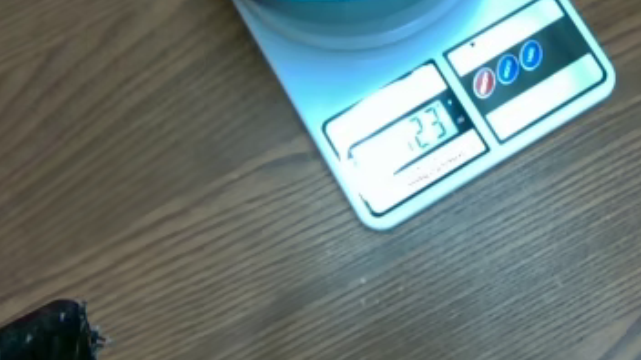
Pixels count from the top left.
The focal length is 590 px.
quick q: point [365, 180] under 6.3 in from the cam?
No.
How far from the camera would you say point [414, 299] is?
Approximately 11.9 in.
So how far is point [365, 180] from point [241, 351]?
Approximately 4.2 in.
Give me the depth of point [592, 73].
Approximately 11.4 in.
